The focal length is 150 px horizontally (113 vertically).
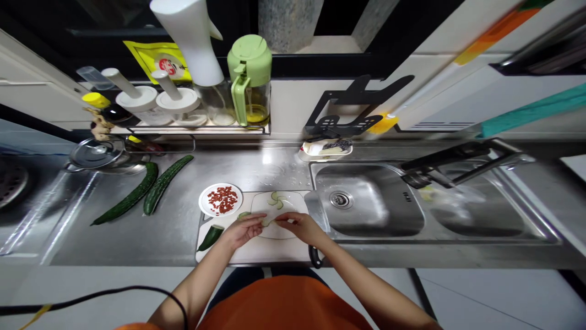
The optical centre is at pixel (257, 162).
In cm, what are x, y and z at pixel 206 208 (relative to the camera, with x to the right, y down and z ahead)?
(-17.2, 20.5, 48.6)

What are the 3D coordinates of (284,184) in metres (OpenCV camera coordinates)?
(0.100, 0.113, 0.547)

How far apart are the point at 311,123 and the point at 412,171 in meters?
0.469

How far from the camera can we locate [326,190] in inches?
28.75

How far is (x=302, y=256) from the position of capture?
1.396ft

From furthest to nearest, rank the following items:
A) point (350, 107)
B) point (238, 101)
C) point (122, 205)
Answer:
point (122, 205)
point (350, 107)
point (238, 101)

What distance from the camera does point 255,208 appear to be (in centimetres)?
48.6

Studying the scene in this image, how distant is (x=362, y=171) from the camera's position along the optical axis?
69.2 cm

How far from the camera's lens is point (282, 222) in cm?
35.6

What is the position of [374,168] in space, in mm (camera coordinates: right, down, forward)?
(503, 36, 626)

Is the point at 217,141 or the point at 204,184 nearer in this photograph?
the point at 204,184

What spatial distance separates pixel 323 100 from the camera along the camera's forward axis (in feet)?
1.251

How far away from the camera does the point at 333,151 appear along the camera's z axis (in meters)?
0.531

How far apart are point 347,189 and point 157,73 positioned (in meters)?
0.866

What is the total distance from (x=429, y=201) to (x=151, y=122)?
113.9cm

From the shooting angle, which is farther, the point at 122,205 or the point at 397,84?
the point at 122,205

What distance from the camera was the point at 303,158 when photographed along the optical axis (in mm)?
590

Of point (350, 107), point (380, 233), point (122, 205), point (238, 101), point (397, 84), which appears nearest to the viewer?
point (238, 101)

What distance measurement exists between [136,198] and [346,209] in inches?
34.67

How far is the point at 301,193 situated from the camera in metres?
0.520

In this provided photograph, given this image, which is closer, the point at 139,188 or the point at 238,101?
the point at 238,101

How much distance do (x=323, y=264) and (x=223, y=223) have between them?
32.2cm

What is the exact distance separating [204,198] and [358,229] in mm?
661
